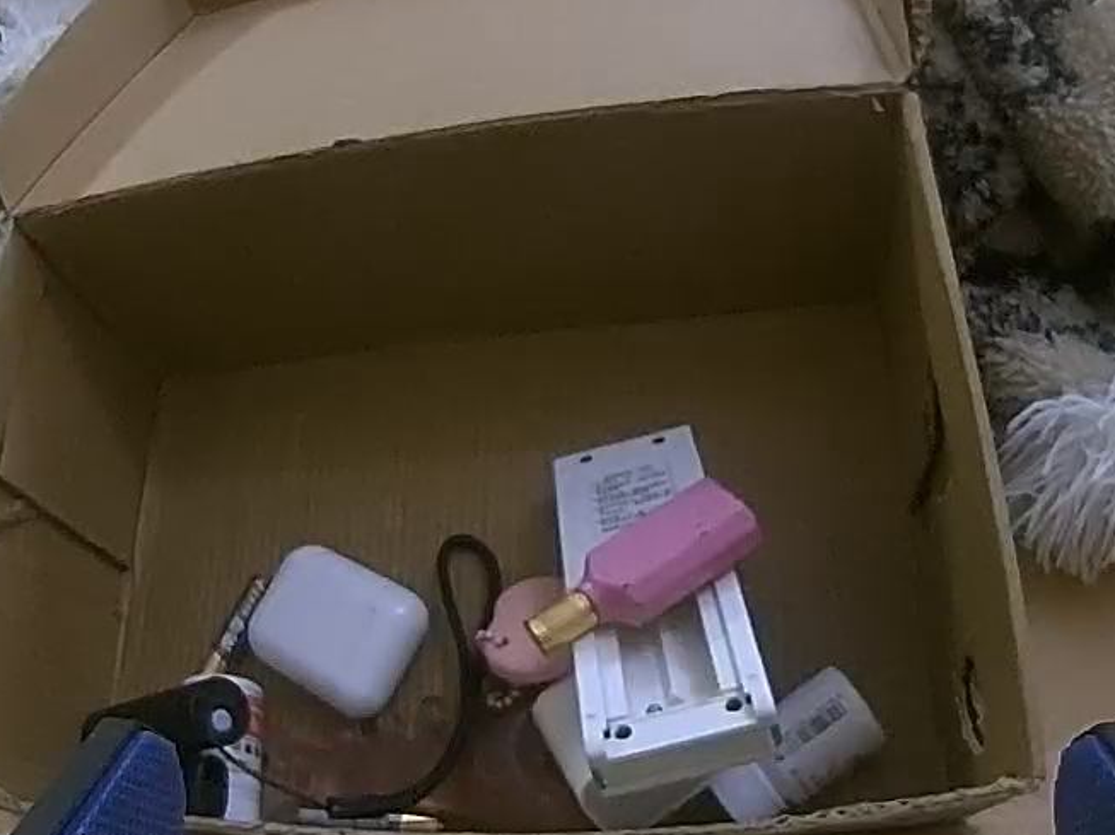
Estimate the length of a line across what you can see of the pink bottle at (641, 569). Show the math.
True span ≈ 6.1 cm
Opposite edges: (533, 639), (745, 504)
Span in the image = √((745 − 533)² + (639 − 504)²) = 251 px
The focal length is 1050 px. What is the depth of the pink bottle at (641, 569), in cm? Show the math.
Depth = focal length × true span ÷ span in the image = 1050 × 6.1 ÷ 251 = 25.5 cm
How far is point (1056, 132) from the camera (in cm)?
33.1
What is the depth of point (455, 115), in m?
0.279
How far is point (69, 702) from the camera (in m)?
0.301
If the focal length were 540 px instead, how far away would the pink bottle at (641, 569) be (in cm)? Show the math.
Depth = focal length × true span ÷ span in the image = 540 × 6.1 ÷ 251 = 13.1 cm
